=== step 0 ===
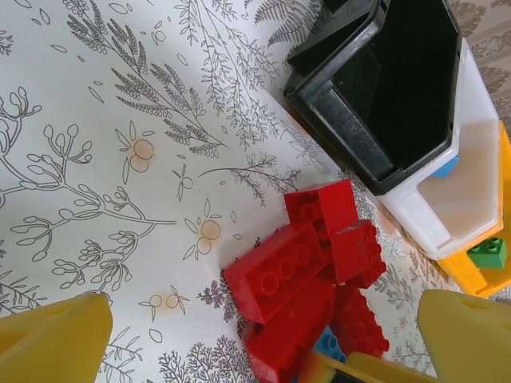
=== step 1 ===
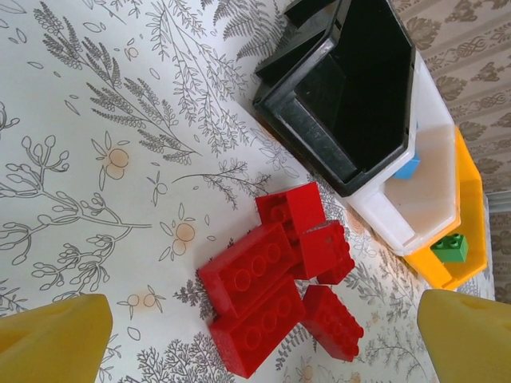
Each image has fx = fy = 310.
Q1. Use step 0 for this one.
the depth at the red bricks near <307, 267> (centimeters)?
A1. 19.8 cm

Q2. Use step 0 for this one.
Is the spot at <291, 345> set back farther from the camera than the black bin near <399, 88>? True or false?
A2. false

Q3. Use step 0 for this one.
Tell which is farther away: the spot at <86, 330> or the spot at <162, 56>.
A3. the spot at <162, 56>

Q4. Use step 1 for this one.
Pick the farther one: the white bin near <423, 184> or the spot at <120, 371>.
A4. the white bin near <423, 184>

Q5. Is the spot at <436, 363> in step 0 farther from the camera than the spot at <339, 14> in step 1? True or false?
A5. false

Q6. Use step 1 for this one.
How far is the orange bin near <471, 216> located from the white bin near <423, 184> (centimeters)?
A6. 12.4 cm

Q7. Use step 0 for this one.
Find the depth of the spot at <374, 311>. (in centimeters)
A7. 28.0 cm

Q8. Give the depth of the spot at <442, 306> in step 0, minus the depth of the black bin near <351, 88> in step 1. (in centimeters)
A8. -26.9 cm

